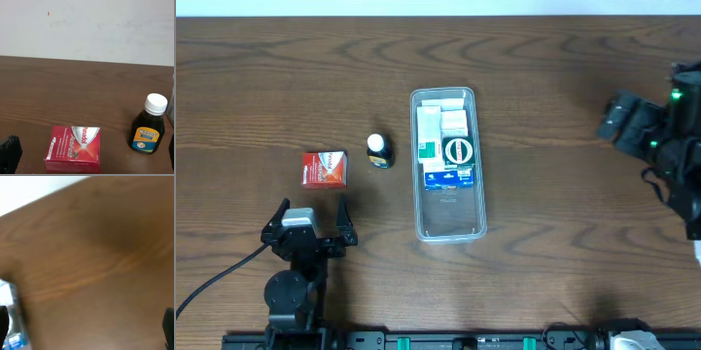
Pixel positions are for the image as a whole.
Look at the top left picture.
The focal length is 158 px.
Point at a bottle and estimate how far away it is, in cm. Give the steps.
Pixel: (149, 124)
Edges: (134, 120), (164, 126)
Span in the image = √((164 − 134)² + (126 − 120)²) = 31 px
Physical span ≈ 4.8 cm
Depth = focal length × physical span ÷ span in the image = 158 × 4.8 ÷ 31 = 24.5 cm
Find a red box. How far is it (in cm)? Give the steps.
Pixel: (73, 149)
Edges: (48, 148), (99, 150)
Span in the image = √((99 − 48)² + (150 − 148)²) = 51 px
Physical span ≈ 8.0 cm
Depth = focal length × physical span ÷ span in the image = 158 × 8.0 ÷ 51 = 24.8 cm
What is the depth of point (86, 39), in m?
0.58
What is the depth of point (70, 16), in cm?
54.4
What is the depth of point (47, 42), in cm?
60.0
